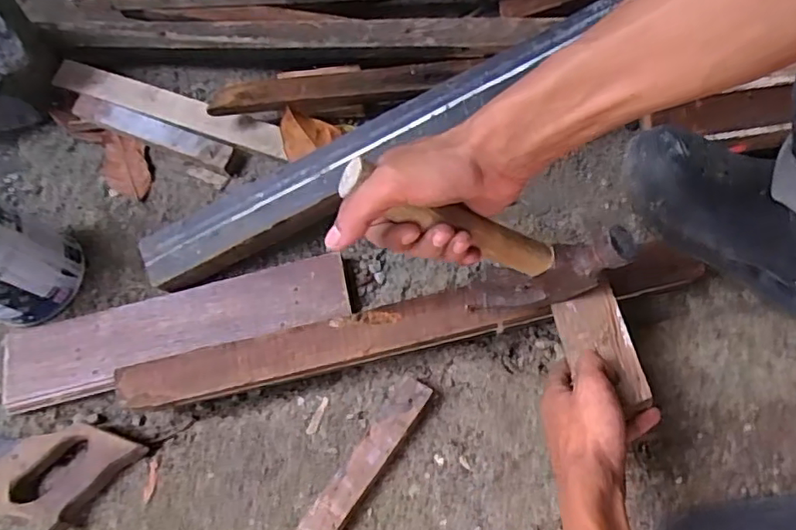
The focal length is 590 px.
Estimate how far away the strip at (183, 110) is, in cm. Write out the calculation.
Edges: (57, 70), (282, 145)
Real size parallel to the image plane ≈ 27.4 cm
Size in pixels = √((282 − 57)² + (145 − 70)²) = 237 px
Distance = focal length × real size / size in pixels = 590 × 27.4 / 237 = 68.2 cm
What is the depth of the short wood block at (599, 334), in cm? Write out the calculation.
Edges: (582, 295), (628, 417)
Real size parallel to the image plane ≈ 10.6 cm
Size in pixels = √((628 − 582)² + (417 − 295)²) = 130 px
Distance = focal length × real size / size in pixels = 590 × 10.6 / 130 = 48.1 cm
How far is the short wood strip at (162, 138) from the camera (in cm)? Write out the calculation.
Edges: (74, 102), (229, 161)
Real size parallel to the image plane ≈ 19.0 cm
Size in pixels = √((229 − 74)² + (161 − 102)²) = 166 px
Distance = focal length × real size / size in pixels = 590 × 19.0 / 166 = 67.5 cm
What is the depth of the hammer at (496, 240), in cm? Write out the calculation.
Edges: (339, 181), (633, 259)
Real size parallel to the image plane ≈ 22.5 cm
Size in pixels = √((633 − 339)² + (259 − 181)²) = 304 px
Distance = focal length × real size / size in pixels = 590 × 22.5 / 304 = 43.7 cm
